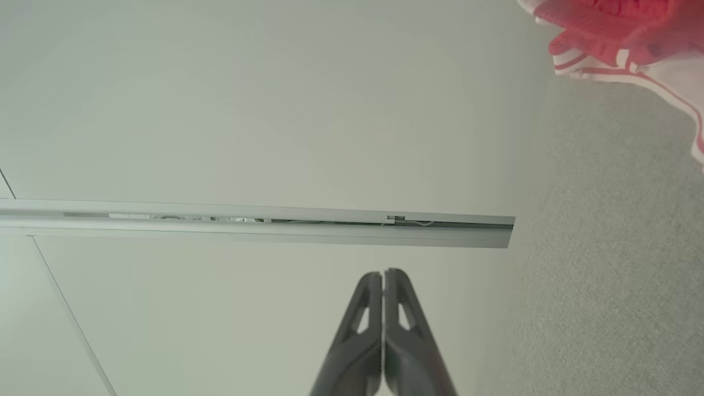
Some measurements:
3D distance between point 35,193 and point 218,310 ... 0.41 m
line length point 37,193 to point 292,282 ... 0.52 m
point 323,278 z distance from camera ... 0.79 m
point 37,193 range from camera ... 0.78 m
point 218,310 vs point 68,12 farther ... Point 218,310
estimated depth of point 146,264 ... 0.81 m
